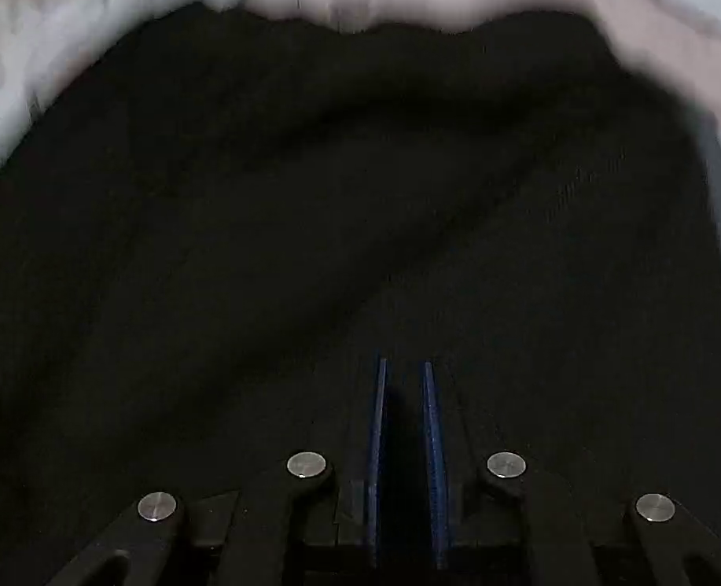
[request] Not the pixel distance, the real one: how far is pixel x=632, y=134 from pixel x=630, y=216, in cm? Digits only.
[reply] 4.0
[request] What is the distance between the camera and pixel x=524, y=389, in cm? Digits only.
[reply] 12.7
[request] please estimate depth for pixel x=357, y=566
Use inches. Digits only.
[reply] 2.6
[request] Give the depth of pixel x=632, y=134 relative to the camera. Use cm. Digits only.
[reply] 16.5
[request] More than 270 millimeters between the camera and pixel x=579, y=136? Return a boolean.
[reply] False
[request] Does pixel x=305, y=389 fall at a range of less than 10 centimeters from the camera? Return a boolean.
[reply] False
